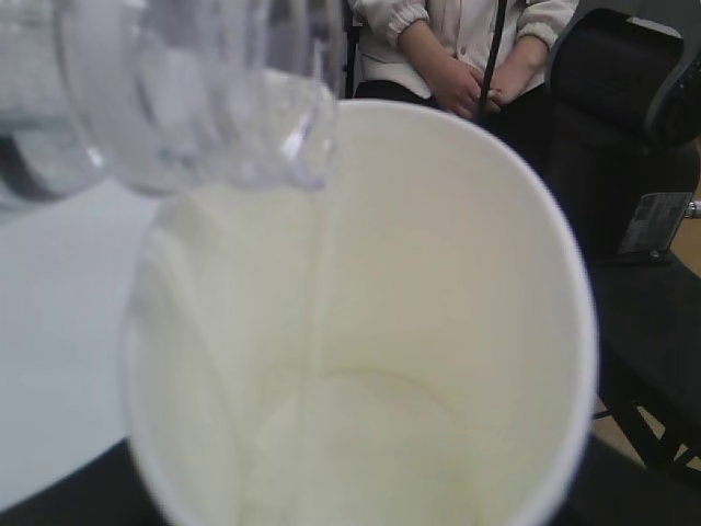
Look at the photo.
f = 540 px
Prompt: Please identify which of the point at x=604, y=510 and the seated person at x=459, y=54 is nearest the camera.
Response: the point at x=604, y=510

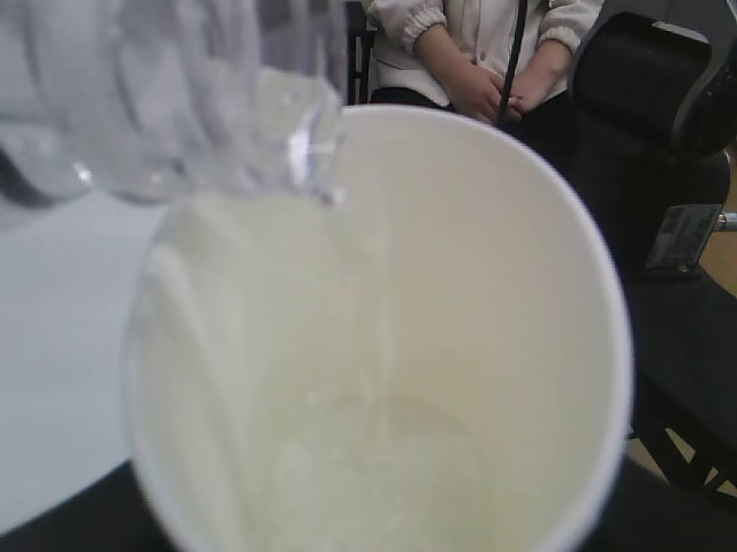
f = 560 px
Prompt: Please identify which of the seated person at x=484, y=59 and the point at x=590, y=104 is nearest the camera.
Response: the point at x=590, y=104

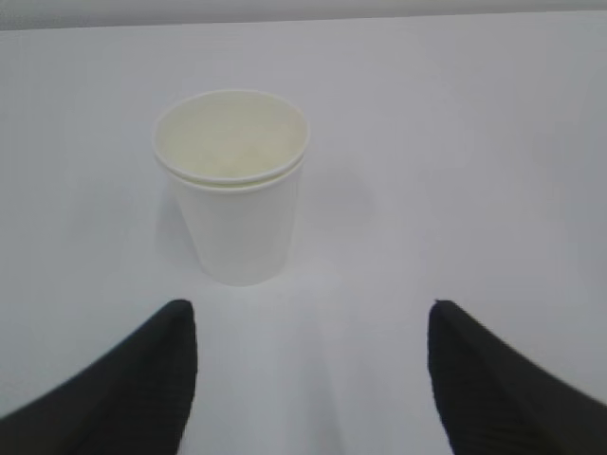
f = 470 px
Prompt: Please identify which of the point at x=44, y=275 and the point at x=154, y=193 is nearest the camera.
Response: the point at x=44, y=275

